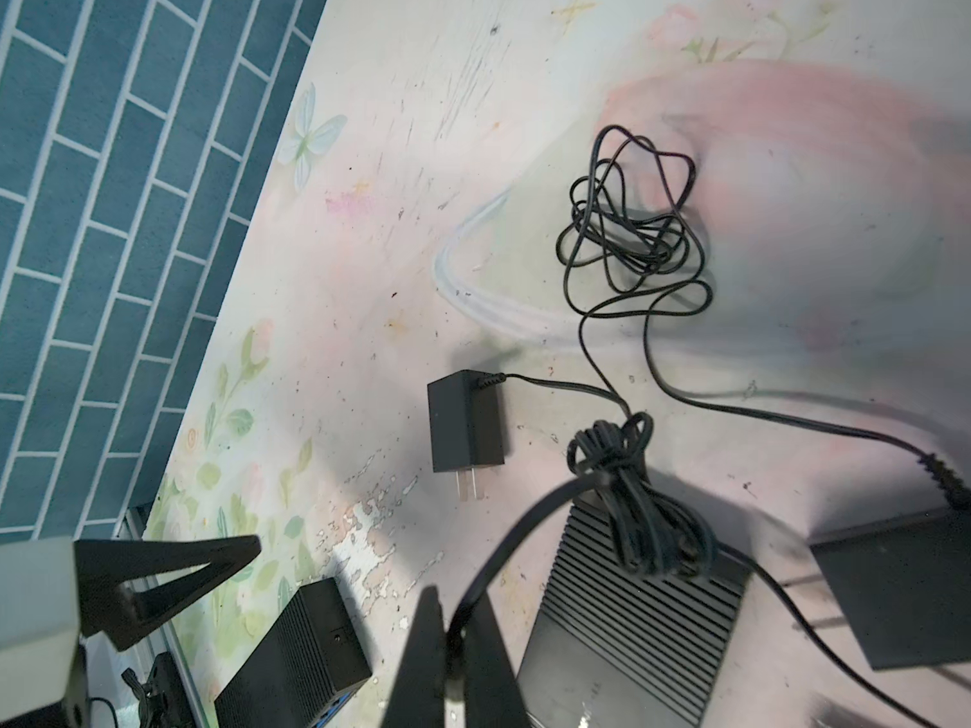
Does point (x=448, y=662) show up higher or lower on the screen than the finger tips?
lower
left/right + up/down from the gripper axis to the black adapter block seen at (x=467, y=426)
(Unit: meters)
0.012 metres to the right and 0.049 metres down
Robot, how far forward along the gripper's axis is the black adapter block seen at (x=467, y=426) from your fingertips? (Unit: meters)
0.133 metres
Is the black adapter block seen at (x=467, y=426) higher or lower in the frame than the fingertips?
higher
